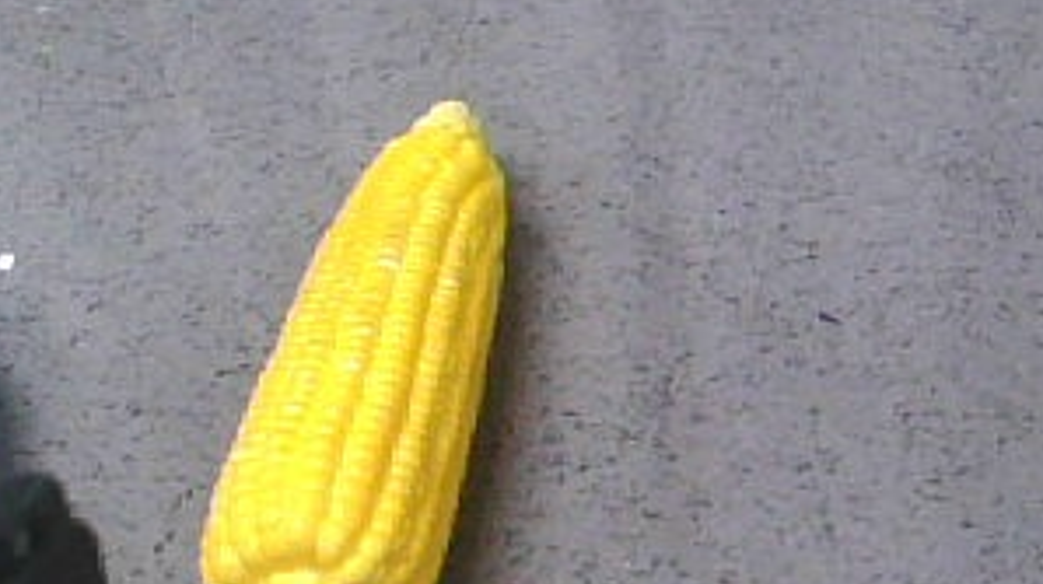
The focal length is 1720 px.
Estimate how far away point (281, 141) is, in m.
0.529
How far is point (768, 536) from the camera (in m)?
0.384
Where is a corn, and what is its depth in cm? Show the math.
Position in the image: (344, 466)
Edges: (273, 350), (475, 418)
Size in pixels = sqrt((475 - 273)^2 + (418 - 350)^2) = 213 px
True size: about 4.7 cm
Depth = focal length * true size / size in pixels = 1720 * 4.7 / 213 = 38.0 cm
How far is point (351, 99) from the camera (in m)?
0.546
